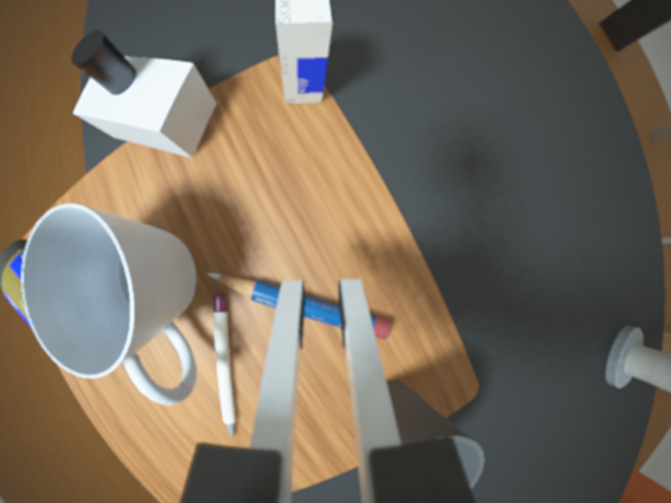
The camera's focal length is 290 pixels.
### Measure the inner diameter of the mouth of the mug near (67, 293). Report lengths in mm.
87 mm.

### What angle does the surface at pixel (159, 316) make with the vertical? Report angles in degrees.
4°.

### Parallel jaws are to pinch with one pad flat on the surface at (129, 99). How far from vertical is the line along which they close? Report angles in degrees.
1°.

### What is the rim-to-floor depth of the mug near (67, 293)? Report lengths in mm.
99 mm.

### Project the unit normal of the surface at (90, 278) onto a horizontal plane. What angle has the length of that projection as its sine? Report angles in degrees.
85°.

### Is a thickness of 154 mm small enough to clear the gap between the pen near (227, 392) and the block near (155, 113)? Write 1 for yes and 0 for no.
0

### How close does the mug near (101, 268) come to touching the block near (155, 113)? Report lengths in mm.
56 mm.

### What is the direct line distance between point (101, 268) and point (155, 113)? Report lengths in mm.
123 mm.

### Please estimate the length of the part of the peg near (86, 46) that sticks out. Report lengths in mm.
45 mm.

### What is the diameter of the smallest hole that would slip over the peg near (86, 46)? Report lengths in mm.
25 mm.

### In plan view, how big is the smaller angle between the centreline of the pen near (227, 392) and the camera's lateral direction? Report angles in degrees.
89°.

